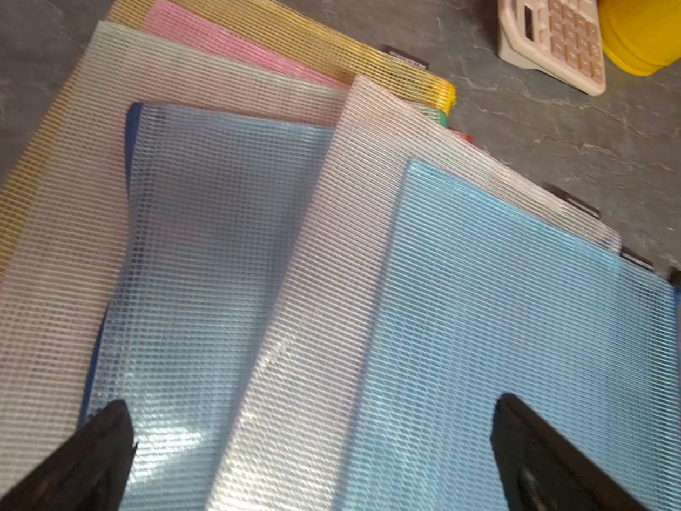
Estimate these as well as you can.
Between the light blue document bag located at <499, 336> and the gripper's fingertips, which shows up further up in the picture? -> the light blue document bag located at <499, 336>
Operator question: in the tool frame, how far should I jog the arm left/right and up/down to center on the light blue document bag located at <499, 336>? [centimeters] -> 12.3 centimeters to the right, 9.1 centimeters down
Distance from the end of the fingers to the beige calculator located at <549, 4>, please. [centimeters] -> roughly 37.6 centimeters
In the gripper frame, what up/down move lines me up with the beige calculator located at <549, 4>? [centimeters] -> 9.4 centimeters up
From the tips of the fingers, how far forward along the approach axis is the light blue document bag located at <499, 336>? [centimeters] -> roughly 11.6 centimeters
